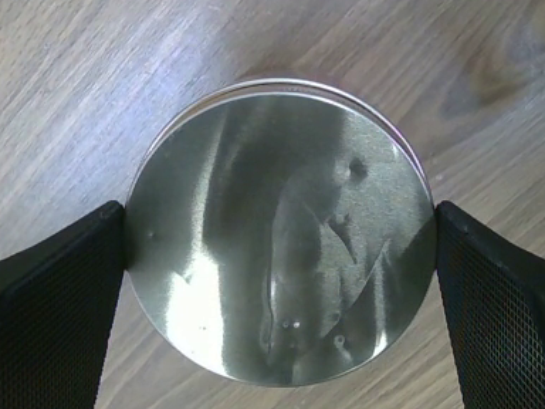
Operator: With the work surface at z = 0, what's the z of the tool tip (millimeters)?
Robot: 60 mm
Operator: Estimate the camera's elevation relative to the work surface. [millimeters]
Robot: 199 mm
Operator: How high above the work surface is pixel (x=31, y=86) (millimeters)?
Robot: 0 mm
